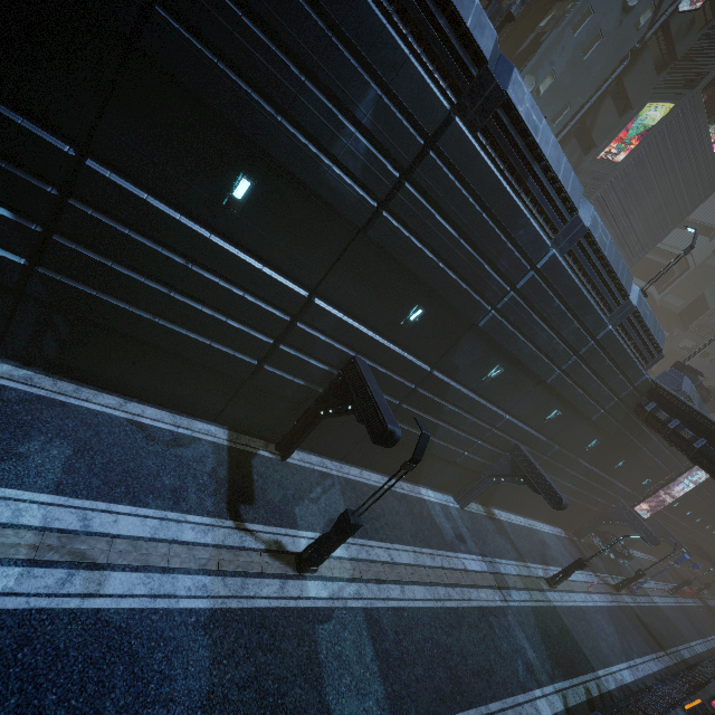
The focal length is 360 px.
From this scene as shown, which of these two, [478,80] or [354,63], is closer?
[354,63]

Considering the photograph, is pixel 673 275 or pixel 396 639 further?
pixel 673 275

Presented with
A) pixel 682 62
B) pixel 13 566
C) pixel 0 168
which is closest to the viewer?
pixel 13 566

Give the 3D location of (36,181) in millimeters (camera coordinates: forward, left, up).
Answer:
(7414, 6661, 3649)

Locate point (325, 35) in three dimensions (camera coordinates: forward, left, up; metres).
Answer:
(7.35, 0.65, 6.62)

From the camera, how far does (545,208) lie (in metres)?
11.8

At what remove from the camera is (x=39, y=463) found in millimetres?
8164

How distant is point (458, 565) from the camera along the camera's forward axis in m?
16.1

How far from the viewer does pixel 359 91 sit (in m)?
8.07

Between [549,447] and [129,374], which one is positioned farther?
[549,447]

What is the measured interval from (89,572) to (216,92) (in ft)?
33.4

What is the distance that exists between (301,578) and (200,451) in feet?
16.0

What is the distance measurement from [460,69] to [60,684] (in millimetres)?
15044

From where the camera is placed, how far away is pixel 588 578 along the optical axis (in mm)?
25406

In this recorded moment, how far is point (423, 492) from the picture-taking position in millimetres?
19047

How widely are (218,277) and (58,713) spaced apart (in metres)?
8.85

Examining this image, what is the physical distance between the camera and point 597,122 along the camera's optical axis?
81.8ft

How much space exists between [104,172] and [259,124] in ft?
11.4

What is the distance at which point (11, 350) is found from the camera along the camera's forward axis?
9.36 metres

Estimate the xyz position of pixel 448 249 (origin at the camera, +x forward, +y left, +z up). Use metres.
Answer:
(11.12, -2.83, 3.35)

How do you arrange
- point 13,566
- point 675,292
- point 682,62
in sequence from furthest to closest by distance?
point 675,292 → point 682,62 → point 13,566

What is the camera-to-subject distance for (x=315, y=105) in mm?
7996

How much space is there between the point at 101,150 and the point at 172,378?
622 cm
